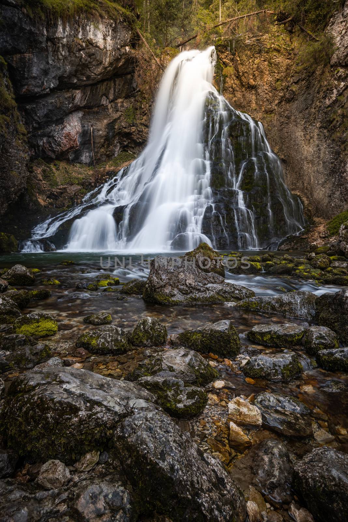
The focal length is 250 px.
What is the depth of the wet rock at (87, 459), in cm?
153.3
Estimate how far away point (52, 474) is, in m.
1.41
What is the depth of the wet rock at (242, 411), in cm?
222.5
